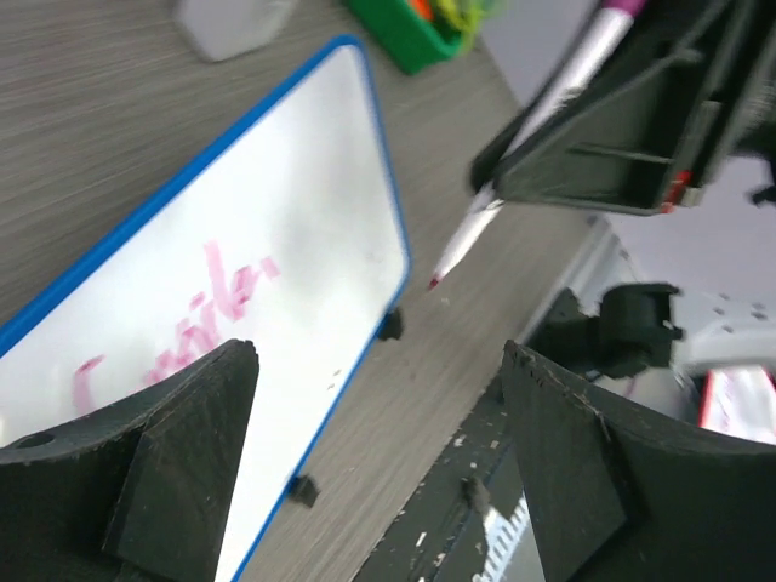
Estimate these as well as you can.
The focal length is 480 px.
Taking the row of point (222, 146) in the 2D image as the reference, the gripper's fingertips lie below it.
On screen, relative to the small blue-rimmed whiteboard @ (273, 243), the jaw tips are lower.
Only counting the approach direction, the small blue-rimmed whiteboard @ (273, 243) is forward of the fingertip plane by 0.105 m.
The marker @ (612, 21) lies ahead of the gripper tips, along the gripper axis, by 0.118 m.
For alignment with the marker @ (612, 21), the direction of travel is right.
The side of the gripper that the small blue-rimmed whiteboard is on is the left.
